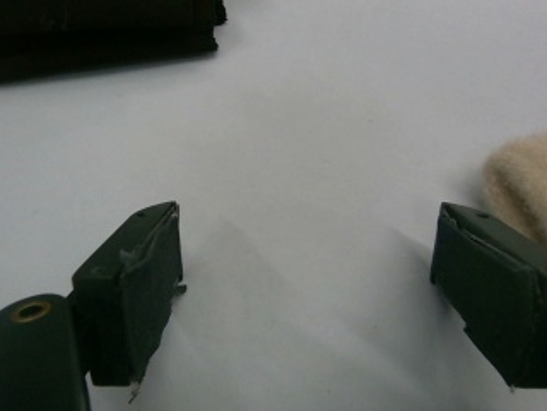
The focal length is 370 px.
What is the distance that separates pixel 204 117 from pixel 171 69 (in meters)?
0.03

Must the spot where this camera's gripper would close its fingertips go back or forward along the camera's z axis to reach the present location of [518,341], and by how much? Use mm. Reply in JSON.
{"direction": "back", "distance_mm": 50}

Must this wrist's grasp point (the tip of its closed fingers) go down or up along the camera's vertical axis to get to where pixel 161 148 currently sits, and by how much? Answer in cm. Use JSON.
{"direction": "up", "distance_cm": 2.7}

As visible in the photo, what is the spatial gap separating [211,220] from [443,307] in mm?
72

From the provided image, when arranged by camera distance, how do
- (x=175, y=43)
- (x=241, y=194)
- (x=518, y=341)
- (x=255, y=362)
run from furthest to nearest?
(x=175, y=43) > (x=241, y=194) > (x=255, y=362) > (x=518, y=341)

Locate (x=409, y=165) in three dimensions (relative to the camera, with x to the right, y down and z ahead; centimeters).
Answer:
(4.6, -1.4, 12.6)

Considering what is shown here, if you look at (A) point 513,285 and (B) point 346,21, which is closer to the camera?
(A) point 513,285

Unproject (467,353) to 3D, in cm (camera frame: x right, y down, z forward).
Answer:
(5.1, 3.9, 9.7)

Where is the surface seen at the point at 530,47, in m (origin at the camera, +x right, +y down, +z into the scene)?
(0.109, -0.067, 0.156)

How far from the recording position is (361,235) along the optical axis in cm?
11.4

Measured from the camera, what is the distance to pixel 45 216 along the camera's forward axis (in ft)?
0.39

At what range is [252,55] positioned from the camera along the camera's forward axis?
0.502 ft

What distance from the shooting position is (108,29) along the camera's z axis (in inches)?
5.80

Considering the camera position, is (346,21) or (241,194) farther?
(346,21)

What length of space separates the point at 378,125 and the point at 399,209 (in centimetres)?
3.4

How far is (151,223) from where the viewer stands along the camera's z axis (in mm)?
79

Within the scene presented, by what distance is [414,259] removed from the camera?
0.360 feet

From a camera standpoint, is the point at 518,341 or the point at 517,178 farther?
the point at 517,178

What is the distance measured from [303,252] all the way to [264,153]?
3.9 centimetres

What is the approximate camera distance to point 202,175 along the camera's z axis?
0.411ft

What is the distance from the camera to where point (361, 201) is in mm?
119

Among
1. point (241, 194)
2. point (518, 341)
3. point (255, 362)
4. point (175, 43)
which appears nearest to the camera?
point (518, 341)

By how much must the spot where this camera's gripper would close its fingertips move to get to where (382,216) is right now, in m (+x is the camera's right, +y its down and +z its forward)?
(0.024, -0.003, 0.004)

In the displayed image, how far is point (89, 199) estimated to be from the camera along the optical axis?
121 mm

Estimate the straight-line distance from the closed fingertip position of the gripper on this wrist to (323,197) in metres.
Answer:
0.01

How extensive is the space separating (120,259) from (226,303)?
46 mm
